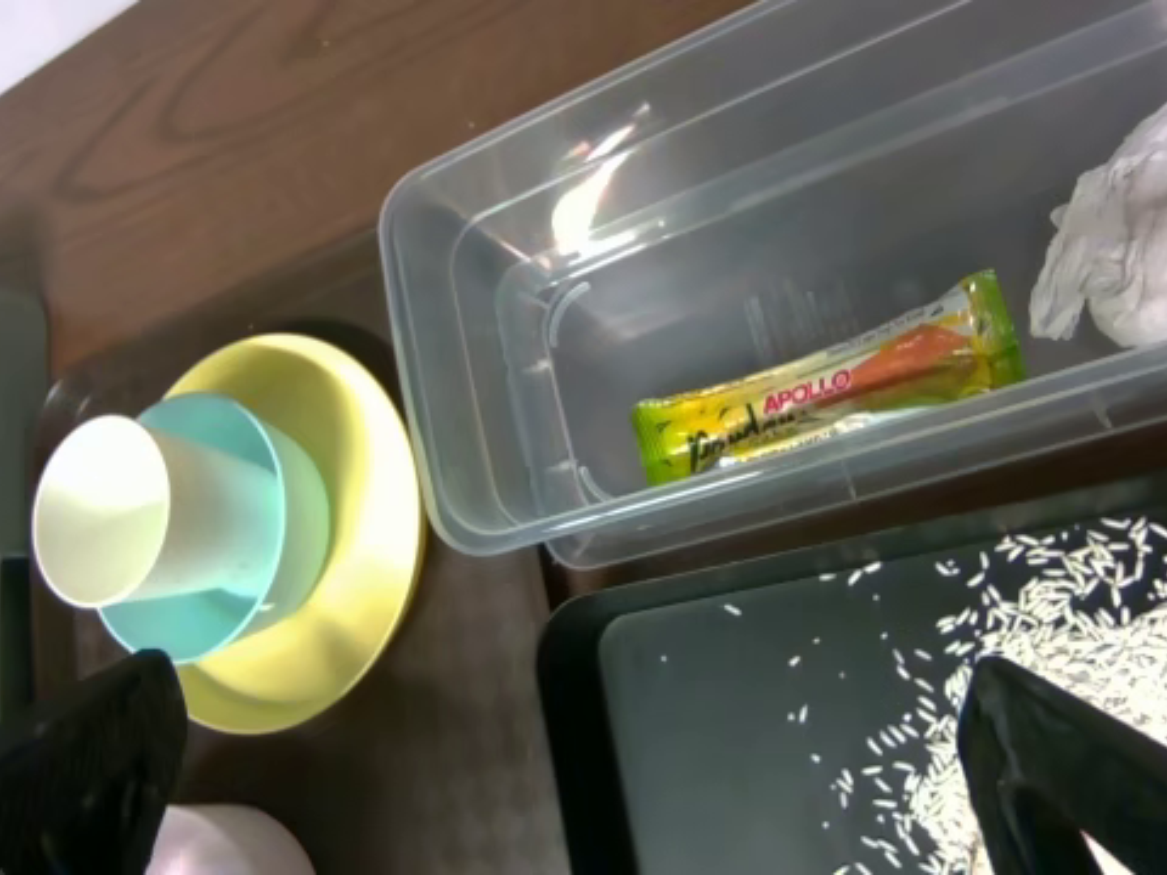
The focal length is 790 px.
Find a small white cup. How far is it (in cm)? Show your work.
Pixel: (156, 509)
Endpoints: (158, 431), (158, 596)
Size in pixels = 596 - 431 = 165 px
Actual size: about 6.4 cm
Depth = focal length * actual size / size in pixels = 790 * 6.4 / 165 = 30.6 cm
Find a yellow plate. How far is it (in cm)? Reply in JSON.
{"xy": [280, 676], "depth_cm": 36.8}
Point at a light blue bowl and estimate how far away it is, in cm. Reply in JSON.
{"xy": [188, 623], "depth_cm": 35.2}
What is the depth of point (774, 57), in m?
0.24
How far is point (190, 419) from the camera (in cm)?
35.7
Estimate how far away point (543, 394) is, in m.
0.34
